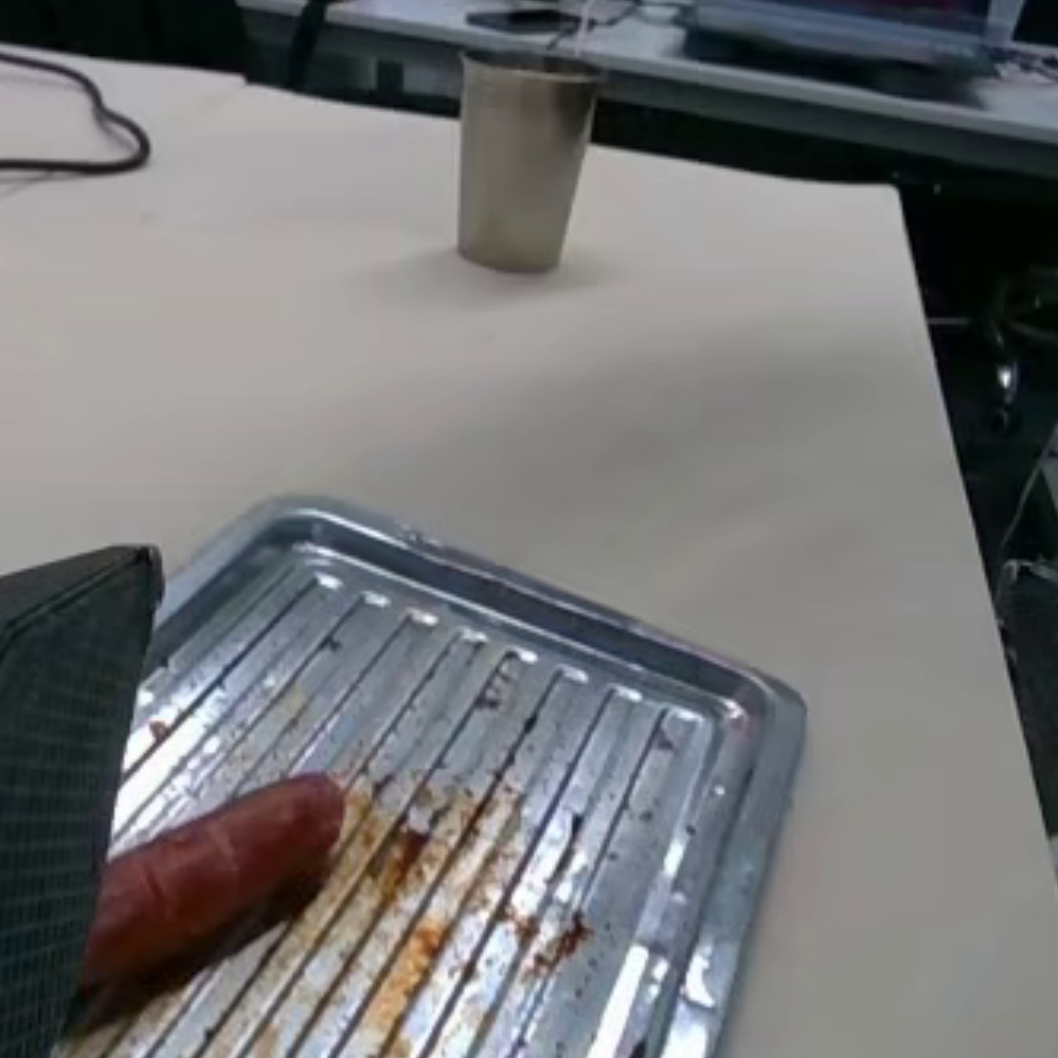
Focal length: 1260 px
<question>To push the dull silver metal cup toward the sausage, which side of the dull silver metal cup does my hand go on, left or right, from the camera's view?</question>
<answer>Right.</answer>
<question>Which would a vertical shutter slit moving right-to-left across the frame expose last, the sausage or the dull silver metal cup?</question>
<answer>The sausage.</answer>
